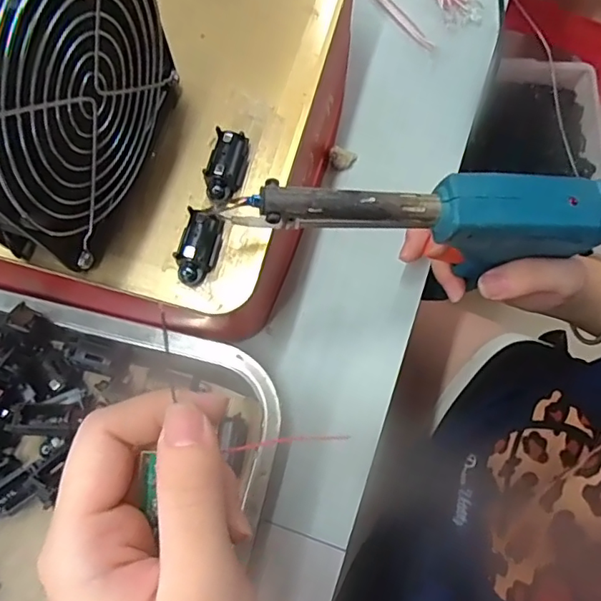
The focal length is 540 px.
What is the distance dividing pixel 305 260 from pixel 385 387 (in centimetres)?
8.6

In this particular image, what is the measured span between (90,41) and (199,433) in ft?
0.497

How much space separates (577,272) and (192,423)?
0.216m

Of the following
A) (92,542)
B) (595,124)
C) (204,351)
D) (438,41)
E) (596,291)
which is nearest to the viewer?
(92,542)

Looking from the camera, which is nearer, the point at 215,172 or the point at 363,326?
the point at 215,172

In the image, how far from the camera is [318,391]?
30.2 cm

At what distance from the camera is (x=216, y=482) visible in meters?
0.160

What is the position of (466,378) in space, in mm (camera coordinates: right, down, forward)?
(149, 70, 481)

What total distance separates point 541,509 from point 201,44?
0.283 metres

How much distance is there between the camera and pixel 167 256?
0.259m

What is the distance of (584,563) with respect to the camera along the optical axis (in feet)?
0.617

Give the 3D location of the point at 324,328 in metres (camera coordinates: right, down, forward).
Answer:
(0.014, 0.016, 0.307)

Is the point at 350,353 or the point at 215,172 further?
the point at 350,353

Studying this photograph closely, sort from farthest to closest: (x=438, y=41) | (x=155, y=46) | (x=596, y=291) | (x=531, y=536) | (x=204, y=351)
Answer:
(x=438, y=41), (x=596, y=291), (x=204, y=351), (x=155, y=46), (x=531, y=536)

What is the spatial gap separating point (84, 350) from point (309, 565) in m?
0.166

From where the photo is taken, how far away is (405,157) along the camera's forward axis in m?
0.348

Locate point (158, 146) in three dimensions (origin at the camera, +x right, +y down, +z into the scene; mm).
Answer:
(-74, -80, 278)

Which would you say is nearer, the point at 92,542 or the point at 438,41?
the point at 92,542

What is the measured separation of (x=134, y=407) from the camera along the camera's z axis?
0.565 ft

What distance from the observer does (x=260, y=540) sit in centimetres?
28.0

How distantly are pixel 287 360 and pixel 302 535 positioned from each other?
93mm

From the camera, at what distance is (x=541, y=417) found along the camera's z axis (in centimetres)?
31.0

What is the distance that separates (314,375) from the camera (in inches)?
11.93
